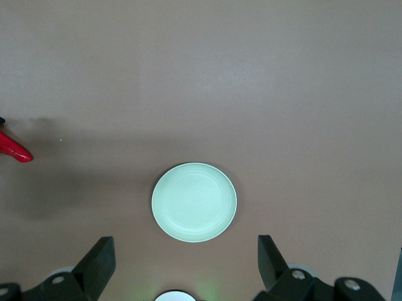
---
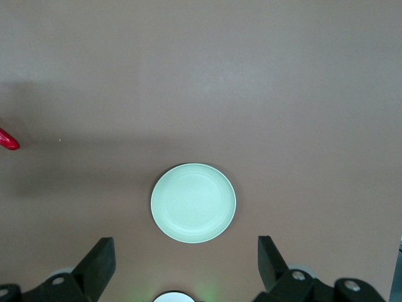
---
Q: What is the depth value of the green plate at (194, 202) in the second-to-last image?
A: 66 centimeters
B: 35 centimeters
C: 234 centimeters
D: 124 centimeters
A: A
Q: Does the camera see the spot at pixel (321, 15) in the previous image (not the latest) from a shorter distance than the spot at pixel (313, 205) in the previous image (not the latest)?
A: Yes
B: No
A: A
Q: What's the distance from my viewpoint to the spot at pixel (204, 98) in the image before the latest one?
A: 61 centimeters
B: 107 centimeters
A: A
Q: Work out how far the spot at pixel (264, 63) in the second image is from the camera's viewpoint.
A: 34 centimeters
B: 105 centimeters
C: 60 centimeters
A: C
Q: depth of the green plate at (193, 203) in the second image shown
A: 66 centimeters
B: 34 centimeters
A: A
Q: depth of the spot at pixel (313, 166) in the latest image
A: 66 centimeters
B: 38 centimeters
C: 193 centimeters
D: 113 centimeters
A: A
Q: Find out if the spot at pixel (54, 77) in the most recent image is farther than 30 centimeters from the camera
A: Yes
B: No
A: A
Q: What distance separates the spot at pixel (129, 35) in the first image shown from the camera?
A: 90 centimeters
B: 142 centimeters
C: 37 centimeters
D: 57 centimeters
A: D
